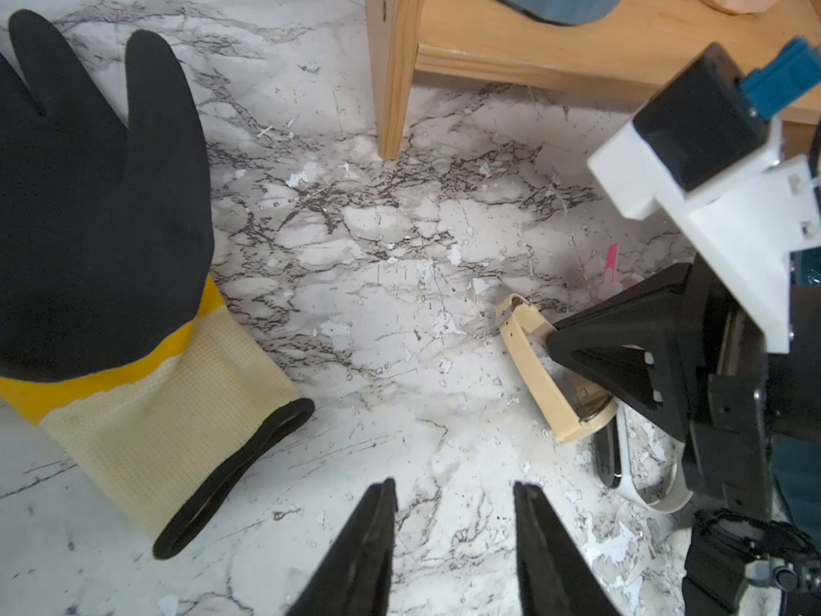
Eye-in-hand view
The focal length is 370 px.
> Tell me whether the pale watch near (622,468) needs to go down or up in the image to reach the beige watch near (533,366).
up
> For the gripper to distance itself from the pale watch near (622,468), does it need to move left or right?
left
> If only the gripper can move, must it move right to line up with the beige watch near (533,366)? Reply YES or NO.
YES.
